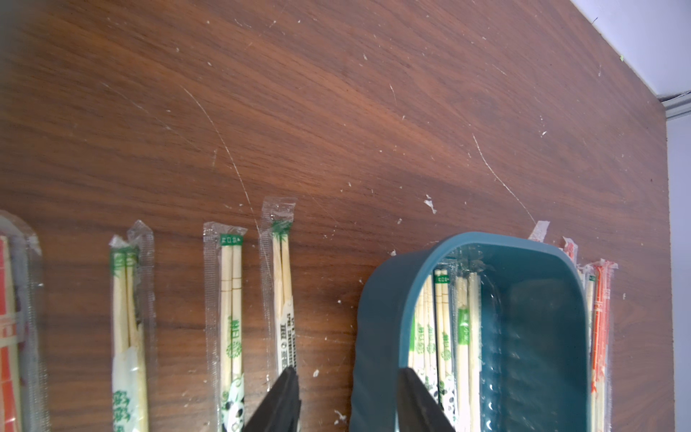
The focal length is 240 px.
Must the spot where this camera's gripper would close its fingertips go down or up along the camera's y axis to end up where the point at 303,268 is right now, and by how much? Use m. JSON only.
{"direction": "up", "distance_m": 0.030}

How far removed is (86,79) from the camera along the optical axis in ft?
0.374

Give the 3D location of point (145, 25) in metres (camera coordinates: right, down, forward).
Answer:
(-0.103, -0.100, 0.125)

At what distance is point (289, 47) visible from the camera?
0.517 feet

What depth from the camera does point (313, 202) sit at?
158 millimetres

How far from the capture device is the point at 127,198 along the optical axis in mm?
118

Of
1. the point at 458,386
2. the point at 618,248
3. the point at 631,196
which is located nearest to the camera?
the point at 458,386

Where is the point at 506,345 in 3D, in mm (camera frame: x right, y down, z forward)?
(144, 93, 216)

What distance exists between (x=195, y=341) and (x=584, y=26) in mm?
584

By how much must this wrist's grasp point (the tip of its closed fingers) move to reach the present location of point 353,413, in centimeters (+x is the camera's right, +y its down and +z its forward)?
(0.4, 5.3, 5.4)

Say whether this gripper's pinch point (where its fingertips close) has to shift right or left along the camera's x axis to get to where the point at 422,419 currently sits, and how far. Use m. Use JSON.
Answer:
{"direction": "right", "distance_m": 0.021}

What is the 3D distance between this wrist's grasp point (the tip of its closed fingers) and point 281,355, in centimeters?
6.2

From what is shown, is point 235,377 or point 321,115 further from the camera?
point 321,115

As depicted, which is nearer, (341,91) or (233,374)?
(233,374)

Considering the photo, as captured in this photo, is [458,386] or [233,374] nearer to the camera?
[233,374]

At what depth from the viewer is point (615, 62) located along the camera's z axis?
39.4 centimetres

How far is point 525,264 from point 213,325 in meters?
0.217

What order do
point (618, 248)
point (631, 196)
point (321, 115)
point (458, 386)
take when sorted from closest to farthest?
point (321, 115) → point (458, 386) → point (618, 248) → point (631, 196)

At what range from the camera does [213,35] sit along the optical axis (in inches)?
5.45

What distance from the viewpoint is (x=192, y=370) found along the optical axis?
125 millimetres

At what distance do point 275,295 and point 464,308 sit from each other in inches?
6.07

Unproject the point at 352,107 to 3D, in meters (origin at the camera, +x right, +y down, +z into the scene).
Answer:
(0.005, -0.085, 0.176)

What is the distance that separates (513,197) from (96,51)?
12.94 inches

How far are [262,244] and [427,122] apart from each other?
0.165 metres

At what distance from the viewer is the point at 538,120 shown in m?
0.284

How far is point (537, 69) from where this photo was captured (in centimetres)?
29.0

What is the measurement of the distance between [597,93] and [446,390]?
0.460 metres
